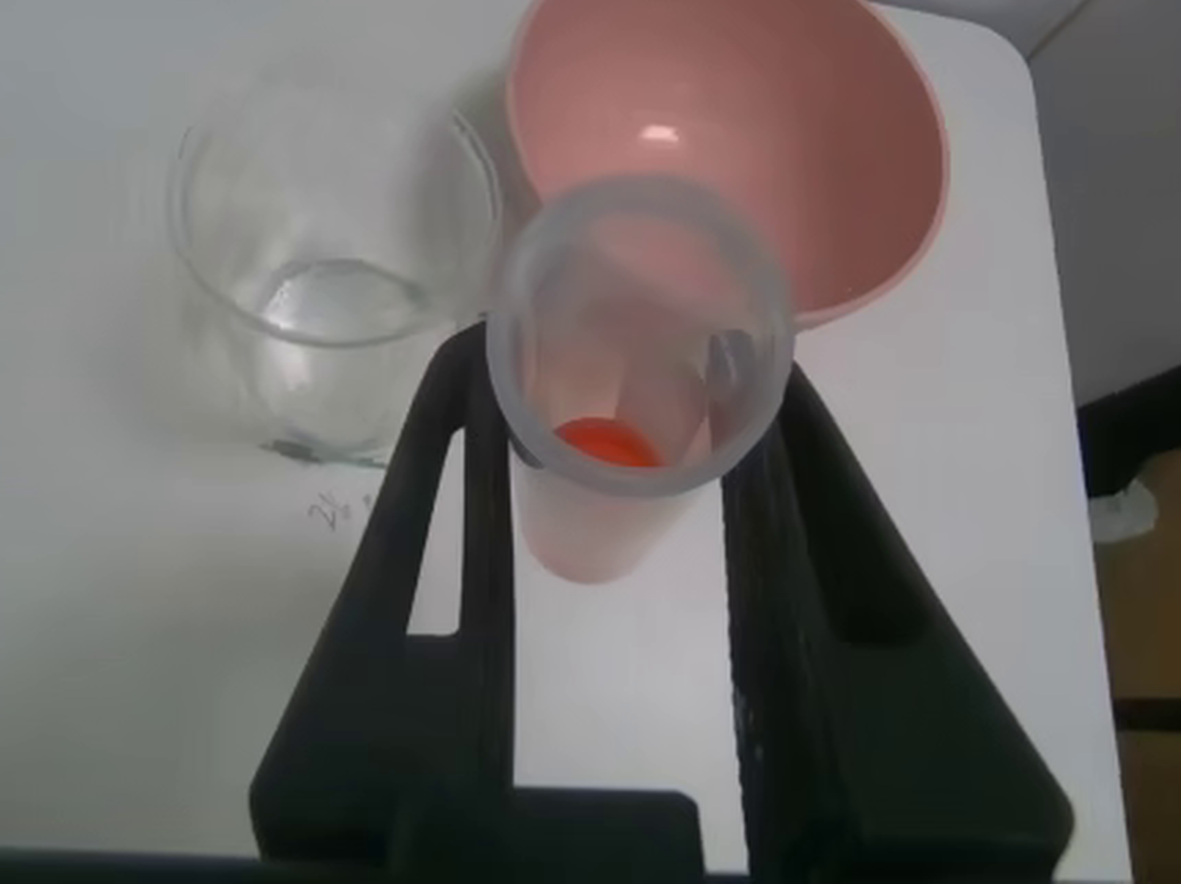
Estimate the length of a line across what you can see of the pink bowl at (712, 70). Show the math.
Physical size ~ 15.3 cm
Opposite edges: (530, 8), (941, 211)
Size in pixels = sqrt((941 - 530)**2 + (211 - 8)**2) = 458 px
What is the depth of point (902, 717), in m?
0.073
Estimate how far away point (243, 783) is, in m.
0.267
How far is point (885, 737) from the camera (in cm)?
7.1
